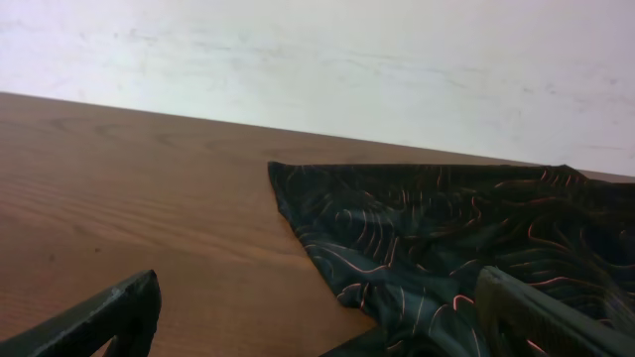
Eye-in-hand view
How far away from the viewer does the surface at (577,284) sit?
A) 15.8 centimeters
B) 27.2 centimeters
B) 27.2 centimeters
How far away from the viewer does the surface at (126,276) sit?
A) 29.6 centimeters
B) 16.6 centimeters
A) 29.6 centimeters
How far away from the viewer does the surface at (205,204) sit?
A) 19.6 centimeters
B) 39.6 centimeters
B) 39.6 centimeters
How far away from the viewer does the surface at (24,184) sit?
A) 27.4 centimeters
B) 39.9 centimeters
B) 39.9 centimeters
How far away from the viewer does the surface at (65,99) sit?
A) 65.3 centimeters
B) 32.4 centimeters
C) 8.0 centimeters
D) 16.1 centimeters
A) 65.3 centimeters
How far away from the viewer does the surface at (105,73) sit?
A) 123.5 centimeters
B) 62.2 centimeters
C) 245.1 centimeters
B) 62.2 centimeters
